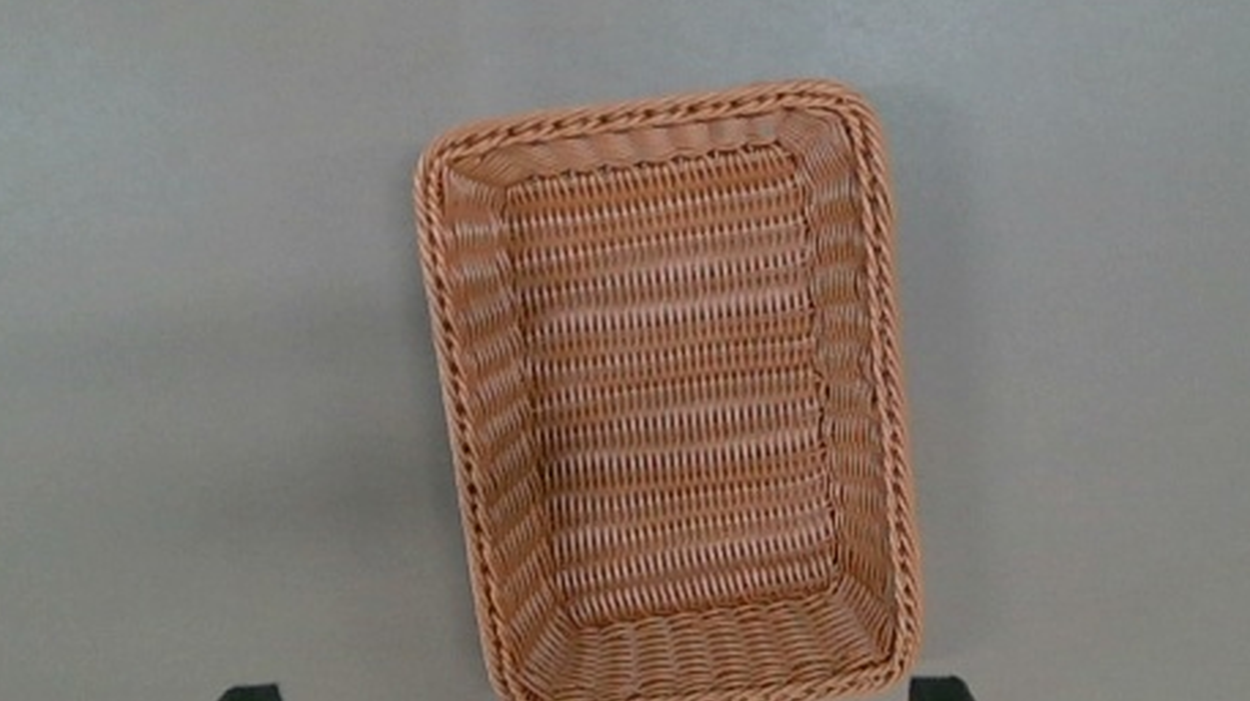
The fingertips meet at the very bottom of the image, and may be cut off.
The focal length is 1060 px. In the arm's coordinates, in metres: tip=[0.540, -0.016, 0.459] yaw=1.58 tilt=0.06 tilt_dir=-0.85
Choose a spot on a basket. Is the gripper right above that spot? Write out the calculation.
Basket: pixel (659, 276)
Spot straight below the gripper: (680, 297)
Offset right in the picture: about -0.012 m
Offset up in the picture: about 0.012 m
Picture right, in the arm's axes = (cos(yaw), sin(yaw)) = (cos(1.58), sin(1.58)) = (-0.009, 1.000)
Picture up, in the arm's axes = (-sin(yaw), cos(yaw)) = (-1.000, -0.009)
Move = offset right * picture right + offset up * picture up = -0.012 * (-0.009, 1.000) + 0.012 * (-1.000, -0.009) = (-0.012, -0.012) m
Goal = tip + move = (0.540, -0.016) + (-0.012, -0.012) = (0.528, -0.028) m
Length of the move = sqrt((-0.012)^2 + (-0.012)^2) = 0.017 m
Lined up (within 0.02 m)? 0.017 < 0.02, so yes
